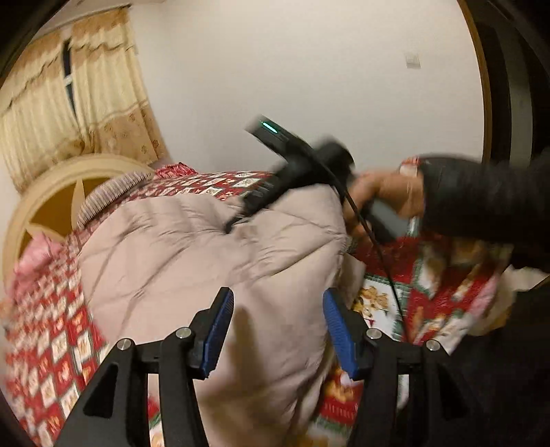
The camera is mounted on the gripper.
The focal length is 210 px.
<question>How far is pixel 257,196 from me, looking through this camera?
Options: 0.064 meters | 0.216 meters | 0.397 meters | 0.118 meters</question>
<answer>0.216 meters</answer>
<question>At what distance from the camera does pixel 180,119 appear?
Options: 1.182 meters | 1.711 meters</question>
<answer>1.711 meters</answer>
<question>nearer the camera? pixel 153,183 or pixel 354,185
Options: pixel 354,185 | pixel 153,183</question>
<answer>pixel 354,185</answer>
